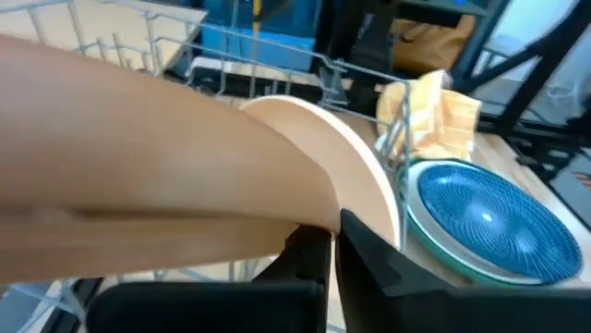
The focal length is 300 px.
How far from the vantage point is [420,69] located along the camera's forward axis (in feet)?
4.637

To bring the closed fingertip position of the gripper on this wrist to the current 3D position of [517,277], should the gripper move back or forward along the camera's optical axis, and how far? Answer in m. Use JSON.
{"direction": "forward", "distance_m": 0.243}

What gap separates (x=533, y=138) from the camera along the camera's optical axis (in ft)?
2.429

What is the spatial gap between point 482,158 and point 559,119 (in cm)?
37.8

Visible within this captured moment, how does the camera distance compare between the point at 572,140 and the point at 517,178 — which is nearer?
the point at 517,178

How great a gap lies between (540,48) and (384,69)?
340 mm

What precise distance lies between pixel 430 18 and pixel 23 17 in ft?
3.850

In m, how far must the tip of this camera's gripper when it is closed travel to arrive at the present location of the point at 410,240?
0.362

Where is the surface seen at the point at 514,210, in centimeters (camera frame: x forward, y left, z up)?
(46.0, -33.7, -6.3)

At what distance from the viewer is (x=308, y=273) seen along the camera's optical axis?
0.200 feet

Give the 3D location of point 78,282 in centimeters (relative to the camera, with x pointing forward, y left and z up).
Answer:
(29.4, 21.7, -11.2)

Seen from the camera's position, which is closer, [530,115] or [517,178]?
[517,178]

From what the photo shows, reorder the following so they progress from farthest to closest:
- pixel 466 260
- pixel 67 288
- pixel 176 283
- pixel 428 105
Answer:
1. pixel 428 105
2. pixel 466 260
3. pixel 67 288
4. pixel 176 283

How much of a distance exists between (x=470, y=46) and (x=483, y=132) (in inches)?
32.87

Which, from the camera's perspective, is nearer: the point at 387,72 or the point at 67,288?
the point at 67,288

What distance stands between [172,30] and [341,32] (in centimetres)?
50.1

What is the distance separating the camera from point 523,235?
16.73 inches

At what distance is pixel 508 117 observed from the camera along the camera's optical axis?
715mm

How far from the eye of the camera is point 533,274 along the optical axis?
35.2cm

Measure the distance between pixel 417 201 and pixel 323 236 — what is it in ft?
1.246

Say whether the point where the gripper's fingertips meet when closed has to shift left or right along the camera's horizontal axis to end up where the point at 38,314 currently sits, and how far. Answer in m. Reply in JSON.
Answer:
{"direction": "left", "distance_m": 0.243}

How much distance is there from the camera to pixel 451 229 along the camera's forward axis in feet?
1.260

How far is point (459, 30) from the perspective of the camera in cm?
133.1

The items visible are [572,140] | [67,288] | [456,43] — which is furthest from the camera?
[456,43]

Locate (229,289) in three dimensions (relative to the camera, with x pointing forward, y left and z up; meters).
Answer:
(0.035, 0.008, -0.014)

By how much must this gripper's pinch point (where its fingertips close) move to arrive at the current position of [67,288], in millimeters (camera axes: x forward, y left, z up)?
(174, 230, -94)

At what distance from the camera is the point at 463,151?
1.880 ft
